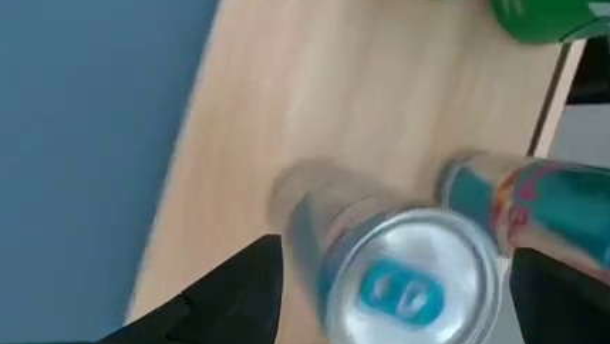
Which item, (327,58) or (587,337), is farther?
(327,58)

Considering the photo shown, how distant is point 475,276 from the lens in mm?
140

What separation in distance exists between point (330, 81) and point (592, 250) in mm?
149

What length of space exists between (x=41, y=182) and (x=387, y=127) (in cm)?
18.9

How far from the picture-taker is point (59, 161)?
0.268 m

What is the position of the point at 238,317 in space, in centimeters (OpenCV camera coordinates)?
(-1.0, 2.3, 7.3)

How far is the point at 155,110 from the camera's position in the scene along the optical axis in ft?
0.895

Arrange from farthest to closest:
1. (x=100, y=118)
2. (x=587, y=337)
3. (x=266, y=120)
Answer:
1. (x=100, y=118)
2. (x=266, y=120)
3. (x=587, y=337)

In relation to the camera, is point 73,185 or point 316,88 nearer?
point 316,88

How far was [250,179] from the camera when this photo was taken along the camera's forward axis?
0.790ft

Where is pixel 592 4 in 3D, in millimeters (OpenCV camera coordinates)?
(126, -74, 188)

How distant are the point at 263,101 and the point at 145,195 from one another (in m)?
0.094

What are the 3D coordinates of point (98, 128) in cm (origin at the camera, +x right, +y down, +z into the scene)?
(-11.2, -2.4, 26.9)

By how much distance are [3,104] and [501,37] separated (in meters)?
0.271

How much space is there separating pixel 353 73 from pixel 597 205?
13.8 centimetres

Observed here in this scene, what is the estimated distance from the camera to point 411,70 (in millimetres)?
250

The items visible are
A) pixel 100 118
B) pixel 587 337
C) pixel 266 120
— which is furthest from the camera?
pixel 100 118

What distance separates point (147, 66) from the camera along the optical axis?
0.885ft

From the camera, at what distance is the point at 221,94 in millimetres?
234

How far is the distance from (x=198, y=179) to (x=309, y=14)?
0.100 metres

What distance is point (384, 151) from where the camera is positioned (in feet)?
0.829

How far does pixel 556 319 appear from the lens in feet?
0.267
